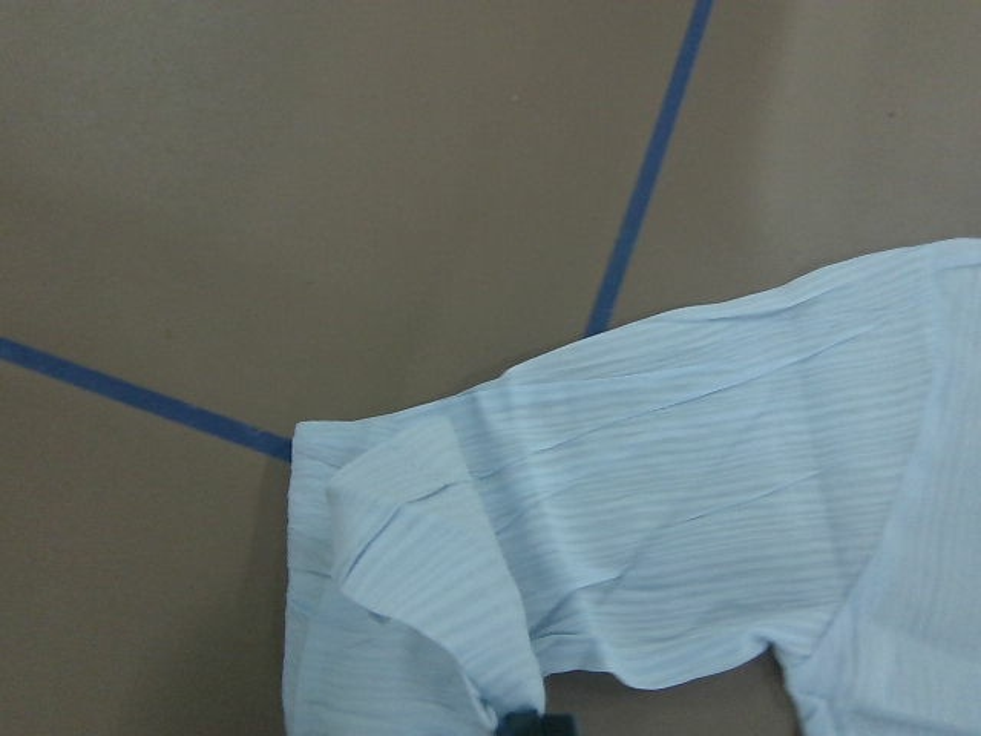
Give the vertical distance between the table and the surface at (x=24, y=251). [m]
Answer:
0.000 meters
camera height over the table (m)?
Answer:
0.325 meters
